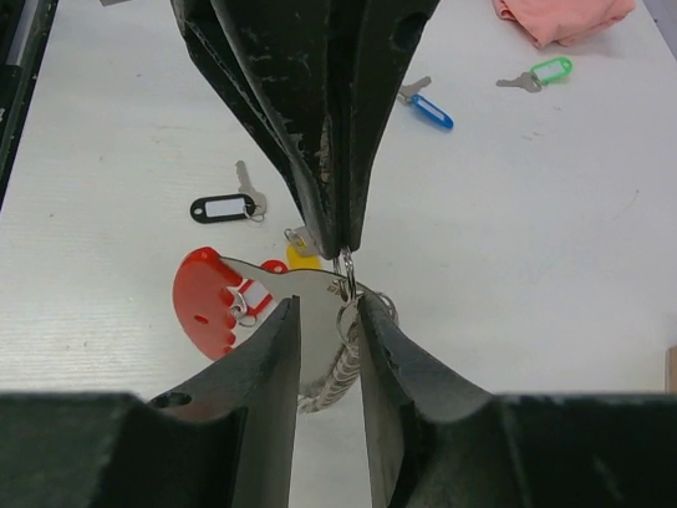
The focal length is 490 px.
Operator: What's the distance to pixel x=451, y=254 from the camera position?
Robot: 15.6 inches
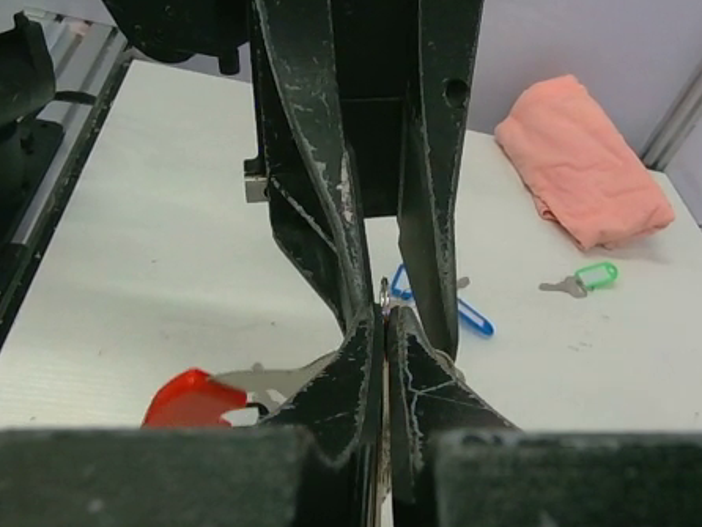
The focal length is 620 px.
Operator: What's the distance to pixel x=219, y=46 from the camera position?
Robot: 10.7 inches
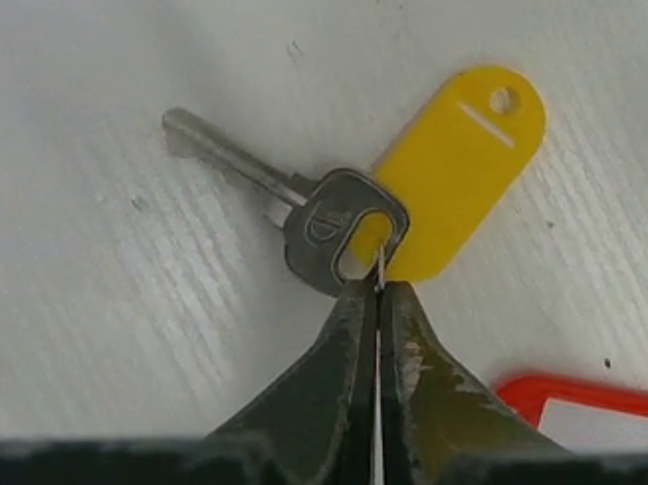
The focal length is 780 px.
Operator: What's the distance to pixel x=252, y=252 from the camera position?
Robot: 6.2 inches
